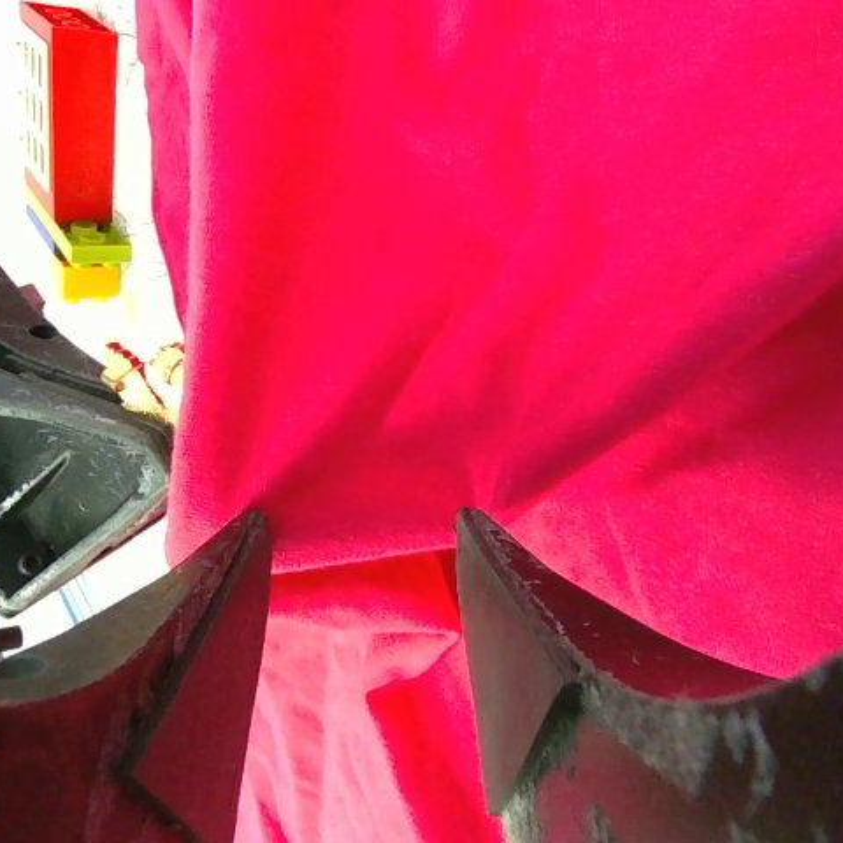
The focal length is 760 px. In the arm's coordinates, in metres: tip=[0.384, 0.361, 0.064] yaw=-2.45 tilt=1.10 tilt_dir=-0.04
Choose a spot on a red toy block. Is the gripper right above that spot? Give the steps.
Red toy block: at (65, 39)
Where the gripper would land: (361, 523)
Gap right in the picture ≈ -0.289 m
Gap up in the picture ≈ 0.150 m
Picture right, in the arm's axes = (cos(yaw), sin(yaw)) = (cos(-2.45), sin(-2.45)) = (-0.770, -0.638)
Picture up, in the arm's axes = (-sin(yaw), cos(yaw)) = (0.638, -0.770)
Move = gap right × picture right + gap up × picture up = -0.289 × (-0.770, -0.638) + 0.150 × (0.638, -0.770) = (0.318, 0.069) m
Target = tip + move = (0.384, 0.361) + (0.318, 0.069) = (0.702, 0.430) m
Distance to move = √(0.318² + 0.069²) = 0.325 m
Lined up (within 0.02 m)? 0.325 ≥ 0.02, so no
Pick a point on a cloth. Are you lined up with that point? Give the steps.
Cloth: at (634, 264)
Where the gripper would land: (361, 523)
Gap right in the picture ≈ 0.031 m
Gap up in the picture ≈ 0.050 m
Picture right, in the arm's axes = (cos(yaw), sin(yaw)) = (cos(-2.45), sin(-2.45)) = (-0.770, -0.638)
Picture up, in the arm's axes = (-sin(yaw), cos(yaw)) = (0.638, -0.770)
Move = gap right × picture right + gap up × picture up = 0.031 × (-0.770, -0.638) + 0.050 × (0.638, -0.770) = (0.008, -0.058) m
Target = tip + move = (0.384, 0.361) + (0.008, -0.058) = (0.392, 0.303) m
Distance to move = √(0.008² + (-0.058)²) = 0.059 m
Lined up (within 0.02 m)? 0.059 ≥ 0.02, so no
